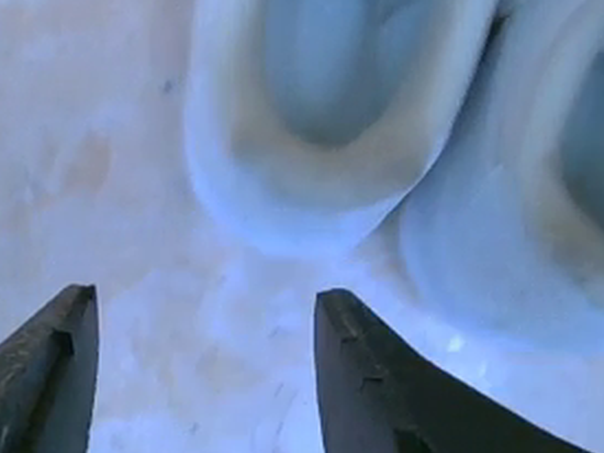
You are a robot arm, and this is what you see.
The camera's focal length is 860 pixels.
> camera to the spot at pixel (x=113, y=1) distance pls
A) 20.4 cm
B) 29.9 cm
B
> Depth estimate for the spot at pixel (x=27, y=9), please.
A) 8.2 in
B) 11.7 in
B
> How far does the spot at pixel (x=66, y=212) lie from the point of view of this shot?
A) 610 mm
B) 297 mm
B
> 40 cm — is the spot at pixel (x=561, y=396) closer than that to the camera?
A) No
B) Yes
B
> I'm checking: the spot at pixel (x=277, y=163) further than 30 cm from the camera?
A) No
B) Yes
A
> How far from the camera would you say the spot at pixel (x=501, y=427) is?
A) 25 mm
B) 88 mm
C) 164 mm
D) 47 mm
B
